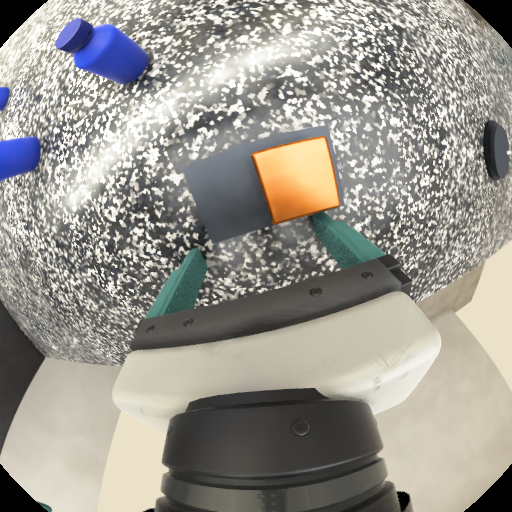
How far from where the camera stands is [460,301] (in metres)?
1.62

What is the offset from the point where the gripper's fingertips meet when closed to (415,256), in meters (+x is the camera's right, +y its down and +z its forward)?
(0.205, 0.014, 0.014)

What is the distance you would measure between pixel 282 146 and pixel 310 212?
0.158 ft

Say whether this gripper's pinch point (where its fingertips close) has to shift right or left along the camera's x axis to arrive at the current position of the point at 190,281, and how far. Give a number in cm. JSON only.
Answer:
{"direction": "left", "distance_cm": 5.3}

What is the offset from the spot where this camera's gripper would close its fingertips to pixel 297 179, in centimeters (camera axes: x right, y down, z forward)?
(2.6, -3.6, -6.5)

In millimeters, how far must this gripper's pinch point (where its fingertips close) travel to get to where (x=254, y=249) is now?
9

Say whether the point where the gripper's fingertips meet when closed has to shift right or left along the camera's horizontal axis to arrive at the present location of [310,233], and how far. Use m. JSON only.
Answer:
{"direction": "right", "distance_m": 0.050}

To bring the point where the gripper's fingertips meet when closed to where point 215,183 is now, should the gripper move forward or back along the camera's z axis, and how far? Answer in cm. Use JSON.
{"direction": "back", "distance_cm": 3.9}

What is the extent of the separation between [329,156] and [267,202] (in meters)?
0.05

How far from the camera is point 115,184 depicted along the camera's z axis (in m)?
0.15

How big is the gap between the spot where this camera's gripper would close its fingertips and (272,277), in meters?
0.04

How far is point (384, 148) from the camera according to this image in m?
0.14

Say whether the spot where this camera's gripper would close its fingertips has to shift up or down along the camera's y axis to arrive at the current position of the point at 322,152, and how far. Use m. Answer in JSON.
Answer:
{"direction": "up", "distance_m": 0.053}

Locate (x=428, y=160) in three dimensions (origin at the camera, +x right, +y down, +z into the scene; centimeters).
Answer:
(19.2, -10.6, 14.3)

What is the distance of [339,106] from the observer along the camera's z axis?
0.13 metres

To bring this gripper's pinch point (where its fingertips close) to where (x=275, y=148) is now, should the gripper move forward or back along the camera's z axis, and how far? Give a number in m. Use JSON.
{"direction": "back", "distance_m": 0.074}

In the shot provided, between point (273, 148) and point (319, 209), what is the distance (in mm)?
51

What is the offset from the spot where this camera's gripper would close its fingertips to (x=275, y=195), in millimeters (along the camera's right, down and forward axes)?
(11, -26, -60)

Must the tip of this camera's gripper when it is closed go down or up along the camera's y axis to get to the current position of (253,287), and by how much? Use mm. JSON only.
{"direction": "down", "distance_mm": 47}

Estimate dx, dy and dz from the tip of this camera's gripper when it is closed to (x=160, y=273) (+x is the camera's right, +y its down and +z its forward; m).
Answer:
(-0.105, 0.033, 0.014)
